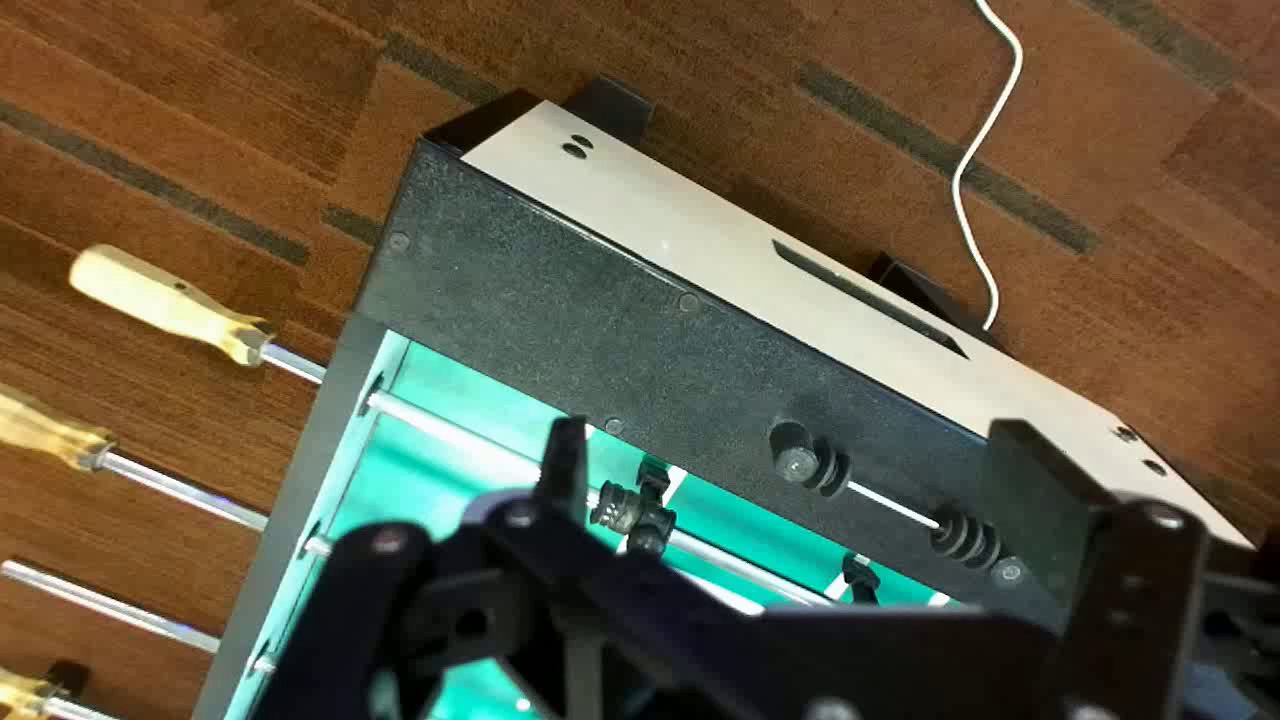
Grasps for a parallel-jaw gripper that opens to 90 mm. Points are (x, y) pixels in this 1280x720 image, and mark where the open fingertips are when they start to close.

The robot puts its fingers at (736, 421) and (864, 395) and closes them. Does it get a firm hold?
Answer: No

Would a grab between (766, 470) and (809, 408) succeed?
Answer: Yes

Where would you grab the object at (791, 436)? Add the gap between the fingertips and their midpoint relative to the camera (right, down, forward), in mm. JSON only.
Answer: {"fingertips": [[756, 470], [861, 427]], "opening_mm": 75, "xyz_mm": [109, 58, 492]}

